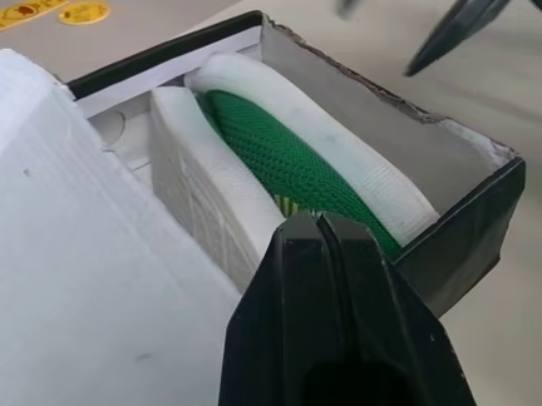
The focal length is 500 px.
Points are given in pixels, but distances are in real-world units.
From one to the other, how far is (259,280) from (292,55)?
21.8cm

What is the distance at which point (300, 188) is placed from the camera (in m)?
0.22

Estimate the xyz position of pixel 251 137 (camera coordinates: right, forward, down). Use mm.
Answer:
(-9, 238, -32)

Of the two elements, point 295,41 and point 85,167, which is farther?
point 295,41

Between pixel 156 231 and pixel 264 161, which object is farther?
pixel 264 161

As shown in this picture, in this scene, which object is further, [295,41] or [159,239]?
[295,41]

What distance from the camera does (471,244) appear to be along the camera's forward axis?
195 mm

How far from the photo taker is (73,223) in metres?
0.19

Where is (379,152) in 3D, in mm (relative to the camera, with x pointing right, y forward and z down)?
(51, 233, -24)

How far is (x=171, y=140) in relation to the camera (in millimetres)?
220

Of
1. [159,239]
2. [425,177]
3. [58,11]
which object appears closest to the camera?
[159,239]

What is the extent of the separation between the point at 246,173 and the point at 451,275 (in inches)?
3.59

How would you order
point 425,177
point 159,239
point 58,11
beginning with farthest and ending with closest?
point 58,11, point 425,177, point 159,239

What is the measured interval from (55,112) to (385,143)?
0.15 meters

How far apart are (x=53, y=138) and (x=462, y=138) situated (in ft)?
0.56

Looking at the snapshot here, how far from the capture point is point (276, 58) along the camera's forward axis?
0.924 feet

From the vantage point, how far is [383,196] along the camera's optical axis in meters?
0.20

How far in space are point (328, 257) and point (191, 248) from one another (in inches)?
3.65

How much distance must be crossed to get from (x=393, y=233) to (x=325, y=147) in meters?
0.05

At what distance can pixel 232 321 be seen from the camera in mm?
71

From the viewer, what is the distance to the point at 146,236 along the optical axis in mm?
169

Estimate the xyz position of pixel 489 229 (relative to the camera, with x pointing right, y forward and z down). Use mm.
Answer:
(89, 200, 11)

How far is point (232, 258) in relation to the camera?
179mm
